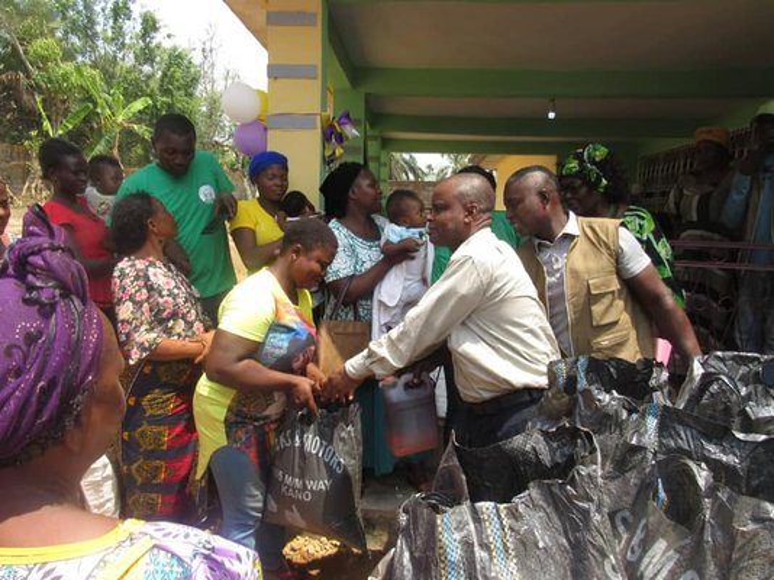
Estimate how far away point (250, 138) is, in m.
5.246
